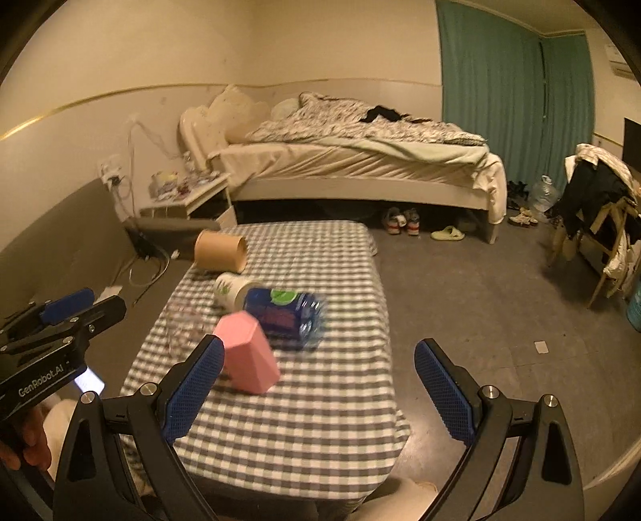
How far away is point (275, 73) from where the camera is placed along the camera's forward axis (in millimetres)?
2188

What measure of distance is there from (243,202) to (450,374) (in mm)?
1928

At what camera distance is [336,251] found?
1.716 feet

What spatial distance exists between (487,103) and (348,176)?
2.351 meters

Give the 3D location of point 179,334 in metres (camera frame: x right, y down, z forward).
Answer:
(-0.237, 0.109, 0.357)

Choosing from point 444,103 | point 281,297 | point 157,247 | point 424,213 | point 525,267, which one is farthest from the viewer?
point 444,103

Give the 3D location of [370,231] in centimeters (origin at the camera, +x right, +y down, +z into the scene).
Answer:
(33.5, -25.0, 161.4)

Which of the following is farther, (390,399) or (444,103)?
(444,103)

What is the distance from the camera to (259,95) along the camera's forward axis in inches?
90.63

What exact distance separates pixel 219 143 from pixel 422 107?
2180mm

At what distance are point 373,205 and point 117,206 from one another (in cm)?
166.7

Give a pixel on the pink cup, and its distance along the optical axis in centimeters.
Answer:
[248,357], 24.3 centimeters

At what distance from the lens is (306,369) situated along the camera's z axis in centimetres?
30.7

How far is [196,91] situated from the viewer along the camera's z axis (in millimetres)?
1327

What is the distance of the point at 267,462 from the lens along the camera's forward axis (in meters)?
0.205

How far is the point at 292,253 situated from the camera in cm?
53.0

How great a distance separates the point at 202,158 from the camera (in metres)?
1.429

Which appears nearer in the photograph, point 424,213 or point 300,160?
point 300,160
